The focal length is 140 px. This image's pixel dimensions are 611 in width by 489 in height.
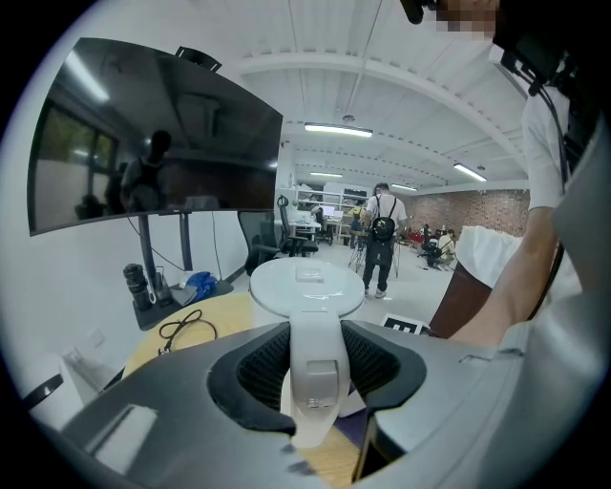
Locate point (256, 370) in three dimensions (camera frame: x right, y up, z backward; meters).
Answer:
(-0.028, -0.067, -0.062)

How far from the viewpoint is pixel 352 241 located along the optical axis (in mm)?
3997

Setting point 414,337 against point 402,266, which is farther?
point 402,266

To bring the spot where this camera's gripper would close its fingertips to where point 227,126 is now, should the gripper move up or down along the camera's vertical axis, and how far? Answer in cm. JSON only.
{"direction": "up", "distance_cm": 63.8}

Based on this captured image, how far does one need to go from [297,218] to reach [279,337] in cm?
269.6

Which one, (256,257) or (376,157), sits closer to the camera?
(256,257)

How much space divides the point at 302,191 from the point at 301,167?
84.2cm

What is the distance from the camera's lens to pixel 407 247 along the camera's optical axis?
4495mm

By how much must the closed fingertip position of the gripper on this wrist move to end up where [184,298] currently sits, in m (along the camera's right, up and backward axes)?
(-0.526, -0.161, -0.364)

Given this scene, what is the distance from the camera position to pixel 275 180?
0.911 meters

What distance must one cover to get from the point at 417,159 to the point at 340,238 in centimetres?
314.5

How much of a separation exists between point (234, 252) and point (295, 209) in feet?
4.771

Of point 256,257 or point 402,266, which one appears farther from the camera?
point 402,266

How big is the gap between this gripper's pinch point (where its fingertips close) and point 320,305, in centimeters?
0.7

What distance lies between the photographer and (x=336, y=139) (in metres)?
2.901

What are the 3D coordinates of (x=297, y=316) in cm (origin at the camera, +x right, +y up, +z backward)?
(-0.8, -5.3, -10.3)

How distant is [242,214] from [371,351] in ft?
4.386

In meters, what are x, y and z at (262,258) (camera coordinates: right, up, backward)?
(-0.361, -0.087, -1.086)

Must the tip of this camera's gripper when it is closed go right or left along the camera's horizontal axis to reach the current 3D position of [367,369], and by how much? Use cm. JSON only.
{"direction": "right", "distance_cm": 2.7}

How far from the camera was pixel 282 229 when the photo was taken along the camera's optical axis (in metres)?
1.906

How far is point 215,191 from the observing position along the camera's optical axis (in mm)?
594

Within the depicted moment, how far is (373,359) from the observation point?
6.4 cm

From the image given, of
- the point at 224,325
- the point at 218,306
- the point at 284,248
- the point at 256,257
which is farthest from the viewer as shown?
the point at 284,248

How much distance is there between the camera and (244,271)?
6.664 feet

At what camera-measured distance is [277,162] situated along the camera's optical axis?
87.6cm

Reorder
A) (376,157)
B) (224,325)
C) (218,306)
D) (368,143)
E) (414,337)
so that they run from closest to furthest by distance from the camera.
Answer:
1. (414,337)
2. (224,325)
3. (218,306)
4. (368,143)
5. (376,157)

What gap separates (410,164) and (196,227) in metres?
4.931
